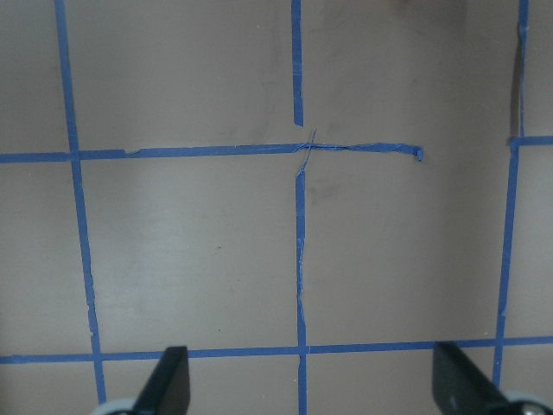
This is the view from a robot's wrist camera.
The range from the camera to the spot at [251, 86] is 425mm.
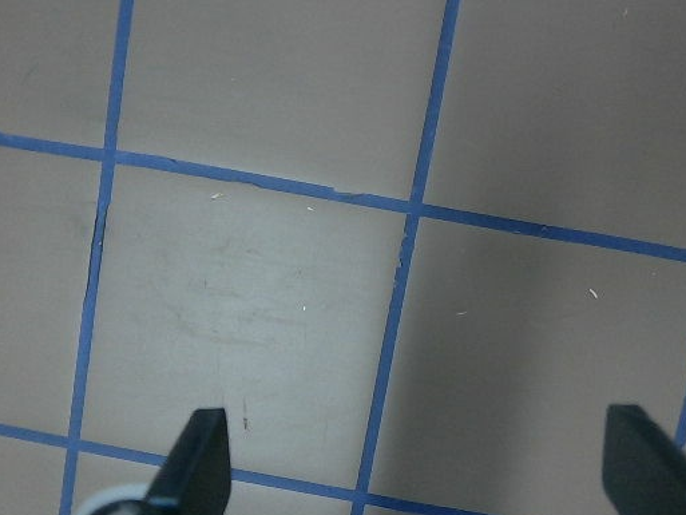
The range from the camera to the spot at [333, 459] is 505mm.
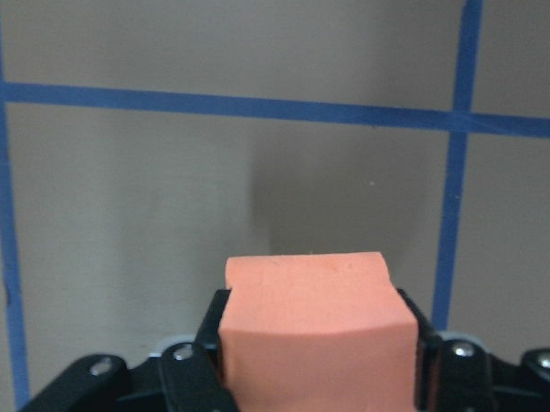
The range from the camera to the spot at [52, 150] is 226mm.
